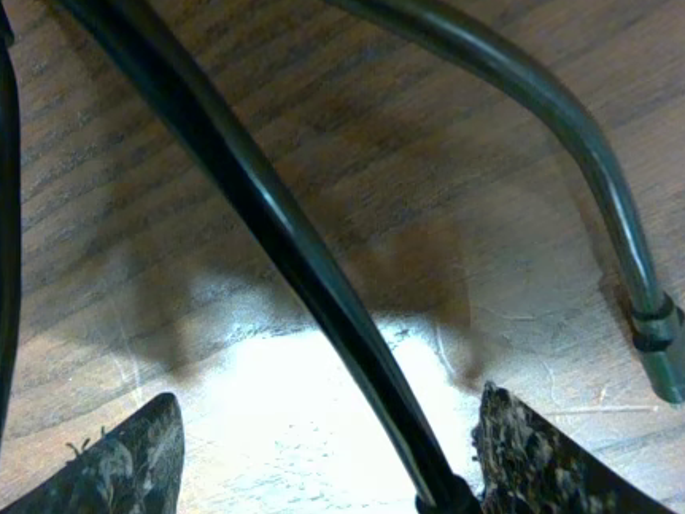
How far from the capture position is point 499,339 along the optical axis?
10.3 centimetres

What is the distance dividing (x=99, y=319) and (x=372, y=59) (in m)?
0.070

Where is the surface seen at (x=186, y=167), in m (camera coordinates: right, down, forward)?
(-0.027, -0.015, 0.089)

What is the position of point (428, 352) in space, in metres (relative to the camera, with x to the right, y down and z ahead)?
(0.017, 0.019, 0.104)

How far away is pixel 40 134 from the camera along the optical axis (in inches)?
3.39

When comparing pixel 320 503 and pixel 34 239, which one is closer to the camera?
pixel 34 239

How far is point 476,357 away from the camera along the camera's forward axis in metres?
0.104

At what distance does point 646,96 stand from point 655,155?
10 millimetres

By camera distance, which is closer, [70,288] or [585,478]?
[585,478]

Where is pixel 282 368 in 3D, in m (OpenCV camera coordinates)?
(-0.012, 0.023, 0.104)

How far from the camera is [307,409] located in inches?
4.26

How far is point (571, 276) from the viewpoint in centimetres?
9.8

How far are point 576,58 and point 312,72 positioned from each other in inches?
1.66

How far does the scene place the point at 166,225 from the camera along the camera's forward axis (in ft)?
0.304

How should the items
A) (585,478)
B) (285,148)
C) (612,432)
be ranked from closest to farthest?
(585,478) < (285,148) < (612,432)

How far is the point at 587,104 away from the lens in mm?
86

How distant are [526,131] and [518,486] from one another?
0.183ft

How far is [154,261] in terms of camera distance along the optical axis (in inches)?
3.75

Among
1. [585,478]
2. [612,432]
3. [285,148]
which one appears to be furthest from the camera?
[612,432]

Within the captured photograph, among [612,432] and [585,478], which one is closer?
[585,478]

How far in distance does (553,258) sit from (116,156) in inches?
3.17

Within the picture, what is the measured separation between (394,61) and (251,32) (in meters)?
0.023

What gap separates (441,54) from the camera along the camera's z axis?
82 millimetres
